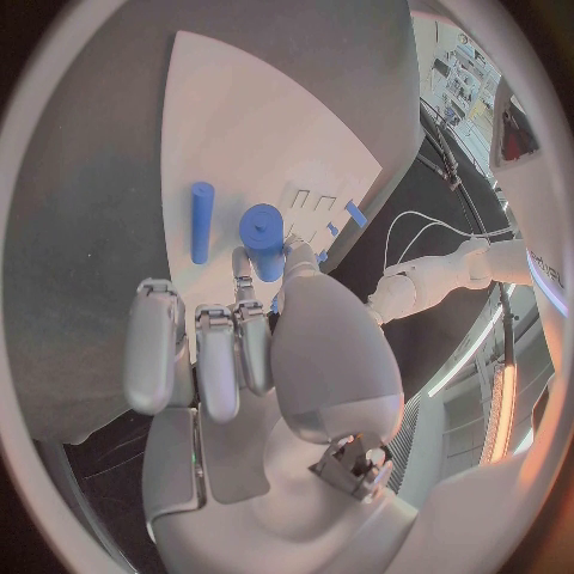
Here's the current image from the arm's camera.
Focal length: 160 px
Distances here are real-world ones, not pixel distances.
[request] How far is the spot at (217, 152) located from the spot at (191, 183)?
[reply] 2.1 centimetres
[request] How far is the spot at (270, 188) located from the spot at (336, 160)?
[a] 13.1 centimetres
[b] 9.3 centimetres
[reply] b
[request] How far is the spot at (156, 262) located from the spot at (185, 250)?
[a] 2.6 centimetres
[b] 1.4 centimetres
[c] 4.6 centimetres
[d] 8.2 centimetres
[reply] a
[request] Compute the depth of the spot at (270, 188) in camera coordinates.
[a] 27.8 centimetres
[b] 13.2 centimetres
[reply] b
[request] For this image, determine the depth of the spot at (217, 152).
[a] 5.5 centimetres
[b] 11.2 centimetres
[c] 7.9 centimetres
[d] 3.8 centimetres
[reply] c
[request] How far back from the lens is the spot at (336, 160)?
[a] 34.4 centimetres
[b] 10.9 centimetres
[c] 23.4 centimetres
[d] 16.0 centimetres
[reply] d
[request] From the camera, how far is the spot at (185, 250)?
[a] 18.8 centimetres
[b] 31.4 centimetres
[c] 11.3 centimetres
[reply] c
